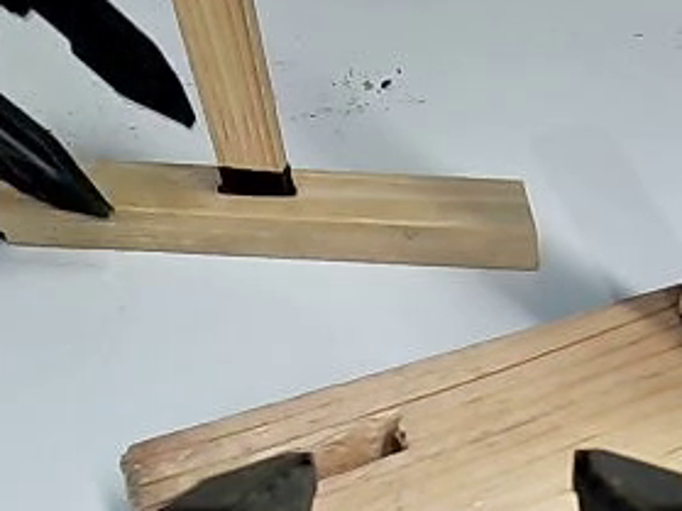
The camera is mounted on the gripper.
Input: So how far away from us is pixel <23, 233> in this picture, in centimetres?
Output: roughly 32.8 centimetres
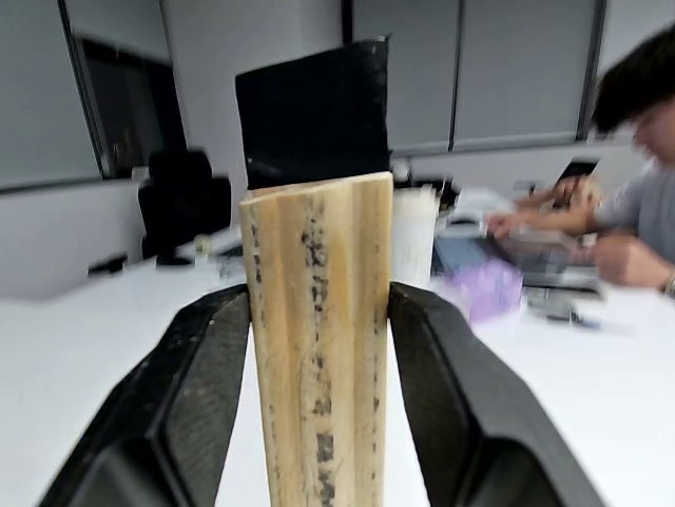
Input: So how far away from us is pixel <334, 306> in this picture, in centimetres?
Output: roughly 8.8 centimetres
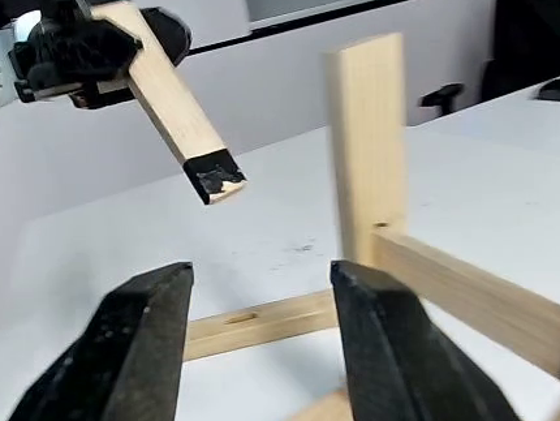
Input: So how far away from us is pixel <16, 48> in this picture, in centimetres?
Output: roughly 27.9 centimetres
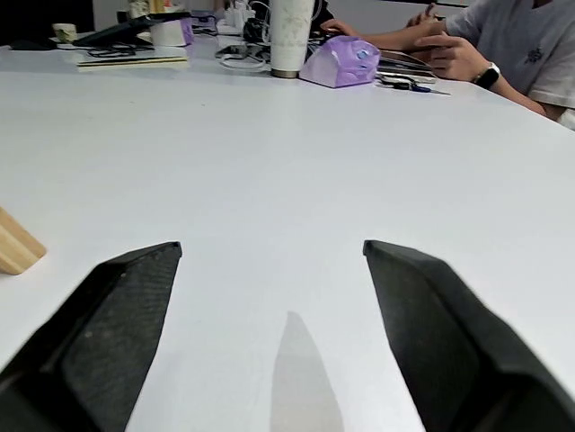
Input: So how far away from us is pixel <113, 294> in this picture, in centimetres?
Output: roughly 6.3 centimetres
